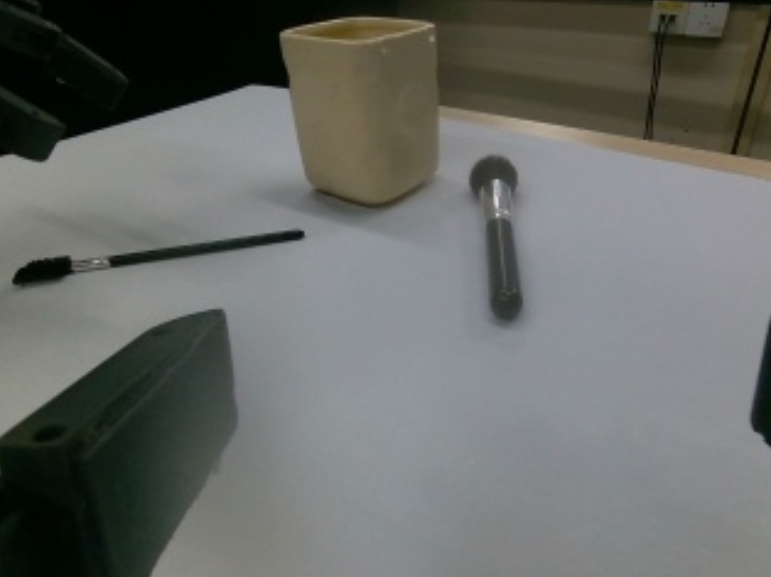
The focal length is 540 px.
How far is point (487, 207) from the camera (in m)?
0.336
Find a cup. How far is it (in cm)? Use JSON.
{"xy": [359, 60], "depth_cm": 31.2}
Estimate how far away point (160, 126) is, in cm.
55.0
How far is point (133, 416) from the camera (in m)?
0.062
